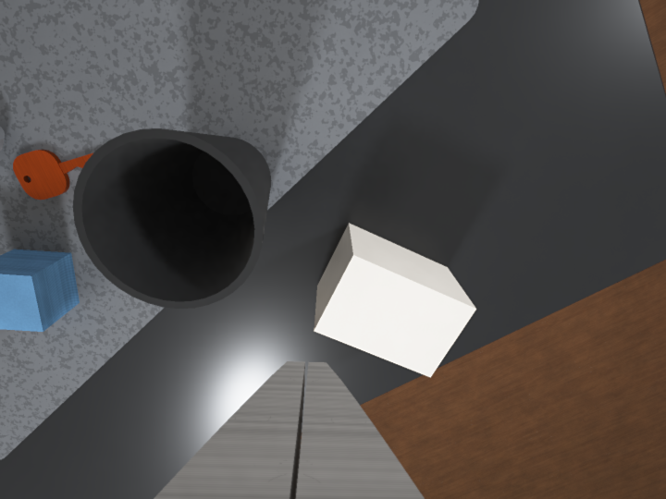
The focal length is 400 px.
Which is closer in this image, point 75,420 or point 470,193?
point 470,193

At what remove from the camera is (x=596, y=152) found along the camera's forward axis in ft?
0.717

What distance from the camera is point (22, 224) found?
0.759 feet

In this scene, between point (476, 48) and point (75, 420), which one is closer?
point (476, 48)

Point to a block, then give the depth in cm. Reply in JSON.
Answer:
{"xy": [390, 302], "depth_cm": 19.2}

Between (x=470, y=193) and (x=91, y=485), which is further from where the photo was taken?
(x=91, y=485)

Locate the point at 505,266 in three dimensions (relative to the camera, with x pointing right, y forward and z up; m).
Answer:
(0.106, 0.242, -0.010)

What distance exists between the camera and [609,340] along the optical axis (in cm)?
136.9

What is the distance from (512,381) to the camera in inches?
56.21

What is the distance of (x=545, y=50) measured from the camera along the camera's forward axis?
0.201 meters

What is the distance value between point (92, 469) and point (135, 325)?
137 mm

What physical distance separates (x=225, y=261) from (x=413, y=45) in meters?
0.141

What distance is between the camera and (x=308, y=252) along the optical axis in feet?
0.783

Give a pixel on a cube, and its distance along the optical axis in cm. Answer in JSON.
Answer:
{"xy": [35, 288], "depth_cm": 21.0}

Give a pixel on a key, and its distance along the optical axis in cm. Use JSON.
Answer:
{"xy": [45, 173], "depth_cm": 21.8}

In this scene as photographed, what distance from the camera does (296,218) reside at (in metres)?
0.231

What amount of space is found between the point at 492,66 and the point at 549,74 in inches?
1.20

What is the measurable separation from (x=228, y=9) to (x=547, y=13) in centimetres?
15.7

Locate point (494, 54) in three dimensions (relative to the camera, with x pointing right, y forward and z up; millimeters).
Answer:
(82, 201, 99)

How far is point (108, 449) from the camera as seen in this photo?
292 millimetres

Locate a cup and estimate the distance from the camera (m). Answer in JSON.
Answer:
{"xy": [173, 214], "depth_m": 0.194}
